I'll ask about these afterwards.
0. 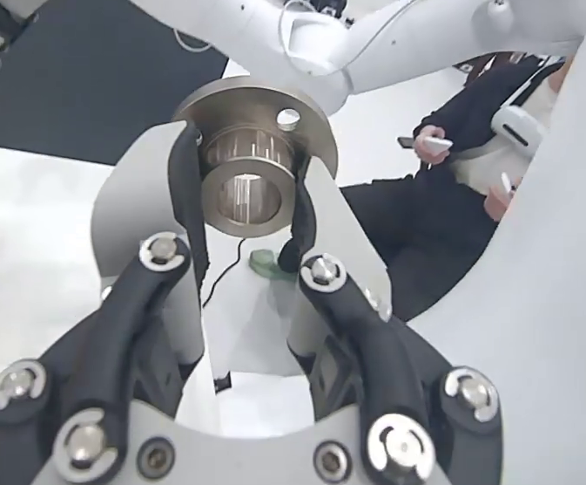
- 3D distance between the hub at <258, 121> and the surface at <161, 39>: 1.079 m.
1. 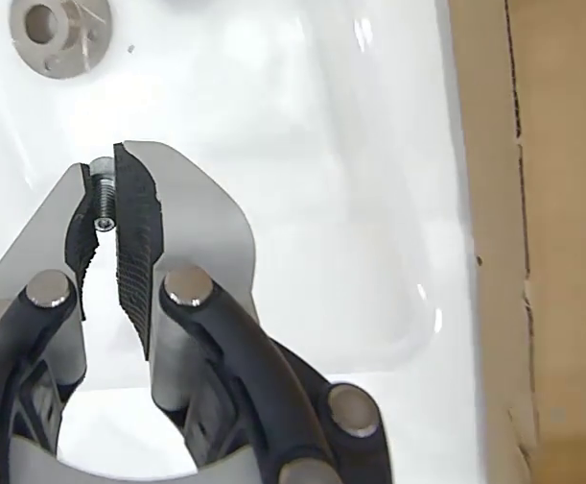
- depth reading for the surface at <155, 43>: 0.207 m.
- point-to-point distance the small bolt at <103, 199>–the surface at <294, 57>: 0.132 m.
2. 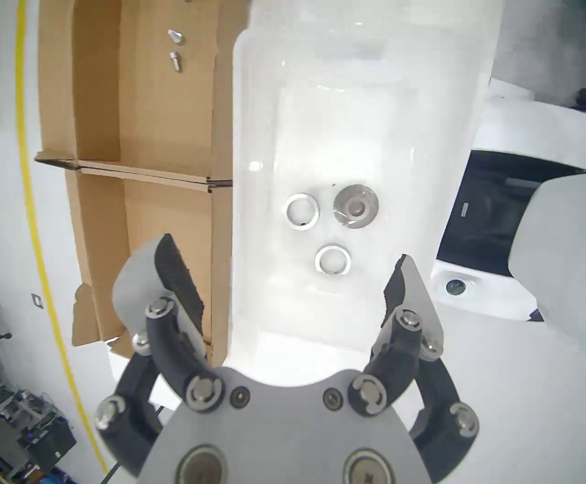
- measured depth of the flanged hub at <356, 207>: 0.265 m.
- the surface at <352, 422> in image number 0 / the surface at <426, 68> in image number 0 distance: 0.466 m.
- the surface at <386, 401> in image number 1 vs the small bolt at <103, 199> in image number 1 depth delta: 0.188 m.
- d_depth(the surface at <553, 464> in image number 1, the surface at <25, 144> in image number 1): 0.076 m.
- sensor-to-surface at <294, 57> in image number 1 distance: 0.212 m.
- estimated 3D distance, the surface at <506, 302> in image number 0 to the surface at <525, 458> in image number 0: 0.108 m.
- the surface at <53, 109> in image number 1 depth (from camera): 0.222 m.
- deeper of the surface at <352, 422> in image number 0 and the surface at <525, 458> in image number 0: The surface at <525, 458> in image number 0.
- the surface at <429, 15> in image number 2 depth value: 0.212 m.
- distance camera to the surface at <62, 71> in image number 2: 0.256 m.
